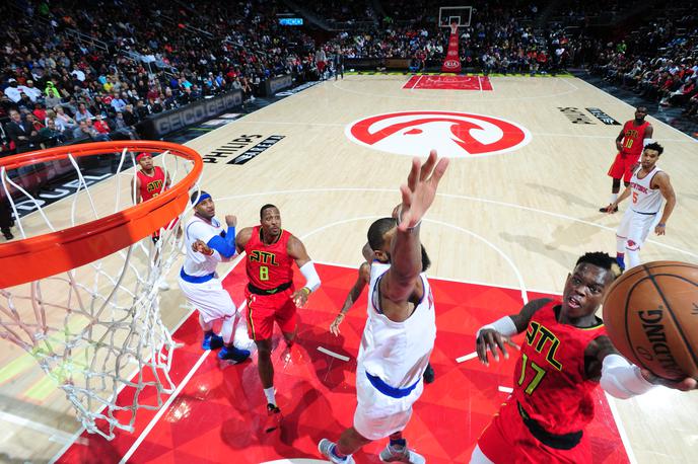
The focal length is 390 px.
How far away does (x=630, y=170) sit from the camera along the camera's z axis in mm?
6059

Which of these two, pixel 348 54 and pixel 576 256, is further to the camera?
pixel 348 54

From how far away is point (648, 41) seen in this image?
20469 millimetres

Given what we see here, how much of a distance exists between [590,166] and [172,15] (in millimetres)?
23685

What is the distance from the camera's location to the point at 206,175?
8461 millimetres

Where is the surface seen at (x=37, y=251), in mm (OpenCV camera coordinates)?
(-1422, 90, 1798)

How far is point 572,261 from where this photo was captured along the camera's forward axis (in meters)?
5.36

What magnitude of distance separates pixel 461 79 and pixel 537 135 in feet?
34.3

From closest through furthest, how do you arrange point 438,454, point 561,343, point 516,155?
point 561,343, point 438,454, point 516,155

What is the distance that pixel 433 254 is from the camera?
5.63 metres

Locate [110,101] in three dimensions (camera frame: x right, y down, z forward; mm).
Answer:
(-7019, -3830, 11586)

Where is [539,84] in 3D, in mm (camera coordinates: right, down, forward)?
(8976, -6965, 18609)

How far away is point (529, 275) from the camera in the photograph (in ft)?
16.8

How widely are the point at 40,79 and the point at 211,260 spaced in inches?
496

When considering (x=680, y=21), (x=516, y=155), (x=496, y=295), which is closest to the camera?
(x=496, y=295)

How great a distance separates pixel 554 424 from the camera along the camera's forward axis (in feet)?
6.46

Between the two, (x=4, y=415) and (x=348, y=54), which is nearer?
(x=4, y=415)

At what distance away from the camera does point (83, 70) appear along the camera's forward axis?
13352 mm

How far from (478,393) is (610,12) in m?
32.1

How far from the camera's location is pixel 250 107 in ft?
49.0

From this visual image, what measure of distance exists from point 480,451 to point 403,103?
13981 millimetres

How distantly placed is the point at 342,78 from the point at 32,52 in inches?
530

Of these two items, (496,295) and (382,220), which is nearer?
(382,220)
